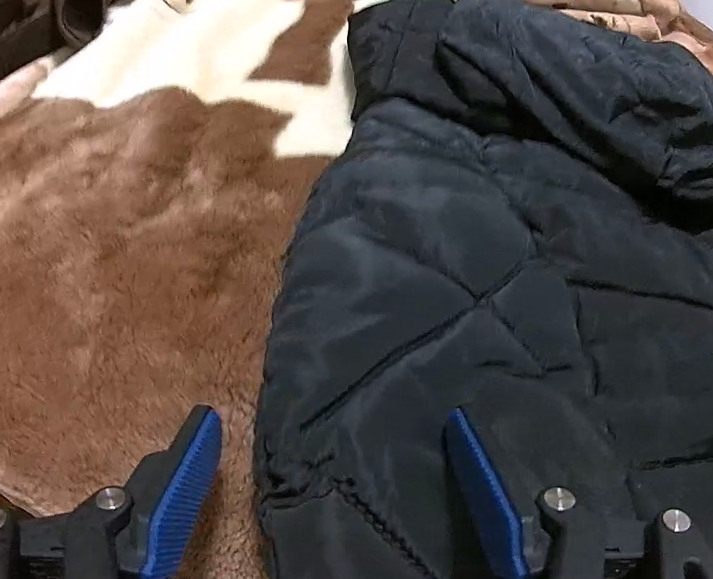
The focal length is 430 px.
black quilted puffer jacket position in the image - (x=568, y=308)
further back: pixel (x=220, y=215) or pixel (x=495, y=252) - pixel (x=220, y=215)
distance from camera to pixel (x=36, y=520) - 2.4 inches
